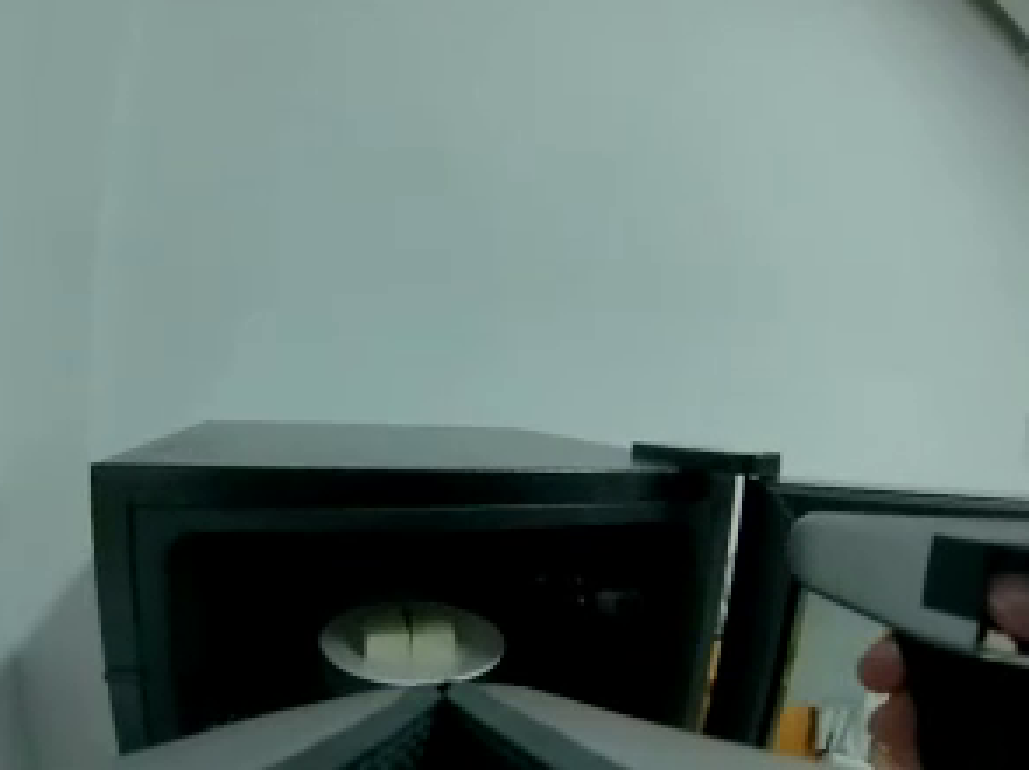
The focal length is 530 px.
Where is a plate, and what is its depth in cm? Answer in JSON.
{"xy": [344, 645], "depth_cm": 38.7}
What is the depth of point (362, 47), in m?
0.694
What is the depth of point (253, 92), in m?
0.660
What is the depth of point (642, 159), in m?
0.828
